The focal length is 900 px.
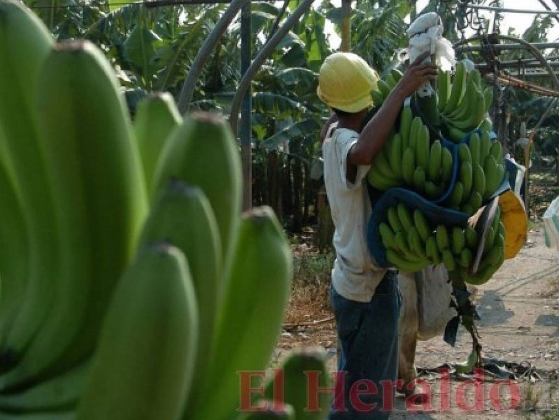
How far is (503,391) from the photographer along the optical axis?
5947 millimetres

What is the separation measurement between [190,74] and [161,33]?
32.2ft

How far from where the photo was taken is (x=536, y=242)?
16.4m

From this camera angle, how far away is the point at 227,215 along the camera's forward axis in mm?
1152

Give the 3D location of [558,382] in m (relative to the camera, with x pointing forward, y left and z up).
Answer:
(6.16, -1.90, -1.17)

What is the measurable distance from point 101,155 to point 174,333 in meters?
0.28

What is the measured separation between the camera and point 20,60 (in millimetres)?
1213

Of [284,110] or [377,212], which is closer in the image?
[377,212]

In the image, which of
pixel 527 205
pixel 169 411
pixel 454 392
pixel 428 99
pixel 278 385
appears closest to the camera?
pixel 169 411

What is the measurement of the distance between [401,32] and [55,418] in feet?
39.5

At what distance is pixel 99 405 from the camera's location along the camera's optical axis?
3.21 ft

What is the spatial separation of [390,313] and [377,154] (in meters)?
0.70

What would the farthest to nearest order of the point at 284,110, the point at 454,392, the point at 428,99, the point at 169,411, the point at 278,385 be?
the point at 284,110
the point at 454,392
the point at 428,99
the point at 278,385
the point at 169,411

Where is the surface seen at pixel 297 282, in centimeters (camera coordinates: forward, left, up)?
(916, -19, -74)

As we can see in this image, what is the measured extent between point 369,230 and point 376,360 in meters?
0.56

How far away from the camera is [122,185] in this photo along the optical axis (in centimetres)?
112

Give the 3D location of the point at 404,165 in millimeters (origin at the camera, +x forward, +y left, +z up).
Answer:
(3613, -500, 179)

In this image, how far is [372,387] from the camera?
383 centimetres

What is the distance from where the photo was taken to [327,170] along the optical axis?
3900 mm

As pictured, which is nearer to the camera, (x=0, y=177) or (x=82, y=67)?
(x=82, y=67)

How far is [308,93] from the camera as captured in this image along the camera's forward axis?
1280 centimetres

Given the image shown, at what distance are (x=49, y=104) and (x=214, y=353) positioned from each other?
41 centimetres

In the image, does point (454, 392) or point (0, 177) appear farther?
point (454, 392)
